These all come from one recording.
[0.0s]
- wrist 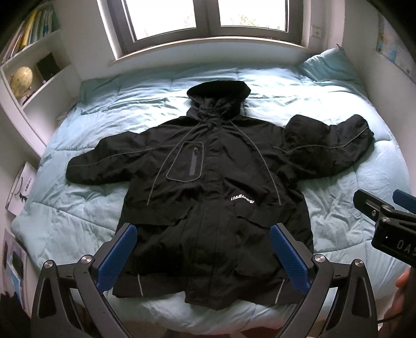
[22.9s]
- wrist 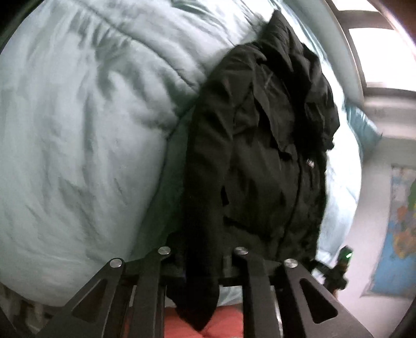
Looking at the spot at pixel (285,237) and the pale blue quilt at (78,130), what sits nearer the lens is the pale blue quilt at (78,130).
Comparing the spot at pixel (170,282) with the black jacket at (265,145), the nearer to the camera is the spot at pixel (170,282).
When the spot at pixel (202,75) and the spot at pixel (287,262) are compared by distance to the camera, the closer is the spot at pixel (287,262).
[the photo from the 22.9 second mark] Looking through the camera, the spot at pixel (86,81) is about 8.4 cm away.
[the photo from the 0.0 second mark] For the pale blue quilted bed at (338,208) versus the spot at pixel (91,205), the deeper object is the spot at pixel (91,205).
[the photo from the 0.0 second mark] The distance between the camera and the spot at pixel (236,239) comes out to 30.1 cm.
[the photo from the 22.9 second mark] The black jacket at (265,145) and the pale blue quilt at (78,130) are 20.0 cm apart.
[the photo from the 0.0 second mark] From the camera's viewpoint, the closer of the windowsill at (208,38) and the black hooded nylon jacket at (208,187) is the black hooded nylon jacket.
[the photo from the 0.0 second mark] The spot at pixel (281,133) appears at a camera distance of 52.1 cm.
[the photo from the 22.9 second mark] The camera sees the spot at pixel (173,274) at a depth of 6.6 cm.
